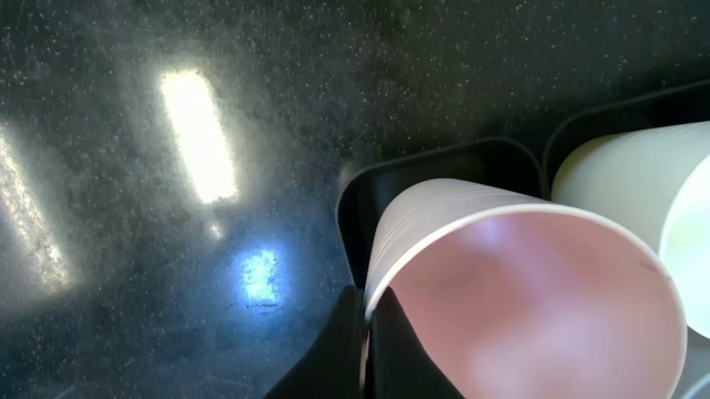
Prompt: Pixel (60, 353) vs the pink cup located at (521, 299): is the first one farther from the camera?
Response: yes

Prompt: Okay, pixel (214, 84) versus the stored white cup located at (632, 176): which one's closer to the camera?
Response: The stored white cup located at (632, 176) is closest.

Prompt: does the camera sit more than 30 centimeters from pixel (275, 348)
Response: no

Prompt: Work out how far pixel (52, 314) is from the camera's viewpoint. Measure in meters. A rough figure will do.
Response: Pixel (52, 314) sits about 0.20 meters away.

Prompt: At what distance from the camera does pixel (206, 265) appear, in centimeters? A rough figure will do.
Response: Roughly 20 centimeters.

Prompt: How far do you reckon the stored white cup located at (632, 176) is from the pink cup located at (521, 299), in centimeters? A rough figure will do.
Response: Roughly 7 centimeters in a straight line.

